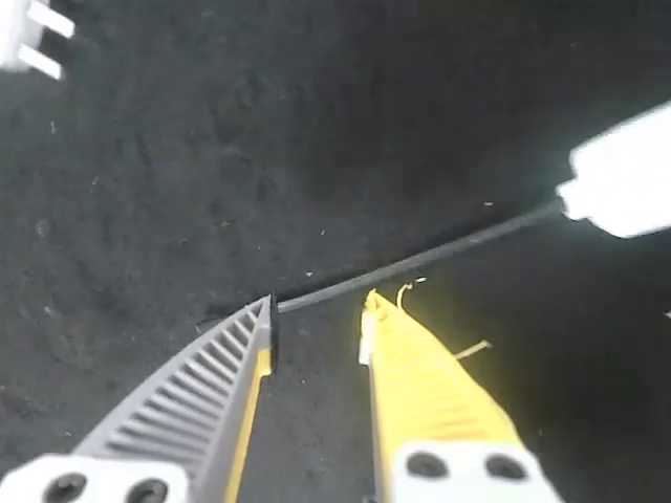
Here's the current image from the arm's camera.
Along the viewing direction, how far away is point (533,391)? about 7.2 in
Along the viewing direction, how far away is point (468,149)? about 6.1 in
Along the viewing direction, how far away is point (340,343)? about 7.0 in
